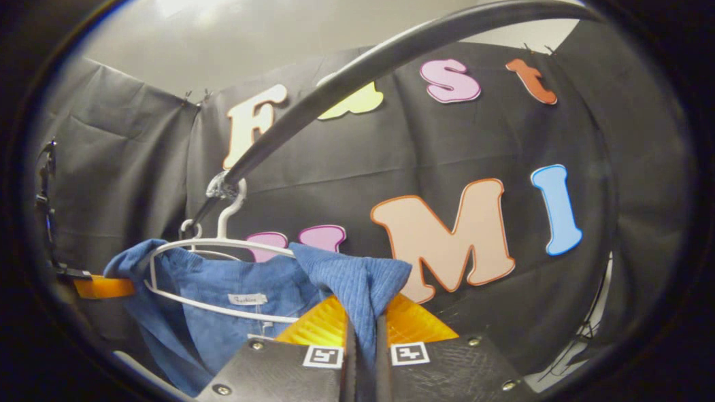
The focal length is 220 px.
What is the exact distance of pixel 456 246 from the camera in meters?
0.465

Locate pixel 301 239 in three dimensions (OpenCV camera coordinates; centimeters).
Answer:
(-14.3, 11.3, 53.6)

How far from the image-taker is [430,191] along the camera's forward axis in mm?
501

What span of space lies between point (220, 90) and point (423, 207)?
40.42 inches

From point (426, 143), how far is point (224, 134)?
680 millimetres

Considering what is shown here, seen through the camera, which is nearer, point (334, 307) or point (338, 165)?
point (334, 307)

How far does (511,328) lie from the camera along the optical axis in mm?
401

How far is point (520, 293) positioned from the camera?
0.419m

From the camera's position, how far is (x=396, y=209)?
49.6 cm

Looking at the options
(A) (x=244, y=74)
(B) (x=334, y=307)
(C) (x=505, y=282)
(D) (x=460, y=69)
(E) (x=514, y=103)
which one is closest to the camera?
(B) (x=334, y=307)

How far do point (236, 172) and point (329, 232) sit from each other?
0.358m

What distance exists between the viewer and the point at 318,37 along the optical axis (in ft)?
2.390

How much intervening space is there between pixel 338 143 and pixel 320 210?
0.209 m

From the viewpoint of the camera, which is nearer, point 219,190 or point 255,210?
point 219,190

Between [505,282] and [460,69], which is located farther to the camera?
[460,69]

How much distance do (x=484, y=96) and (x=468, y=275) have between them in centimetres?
58.9

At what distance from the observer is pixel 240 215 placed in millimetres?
571

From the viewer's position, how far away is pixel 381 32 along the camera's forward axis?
2.380ft

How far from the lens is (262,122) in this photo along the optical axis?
620 mm

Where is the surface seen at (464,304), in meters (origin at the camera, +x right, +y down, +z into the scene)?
(0.268, 0.299, 0.444)

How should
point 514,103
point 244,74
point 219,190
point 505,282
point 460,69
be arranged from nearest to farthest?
point 219,190
point 505,282
point 514,103
point 460,69
point 244,74

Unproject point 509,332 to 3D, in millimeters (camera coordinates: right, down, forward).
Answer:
(436, 438, 400)

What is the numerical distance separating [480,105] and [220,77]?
0.991 metres
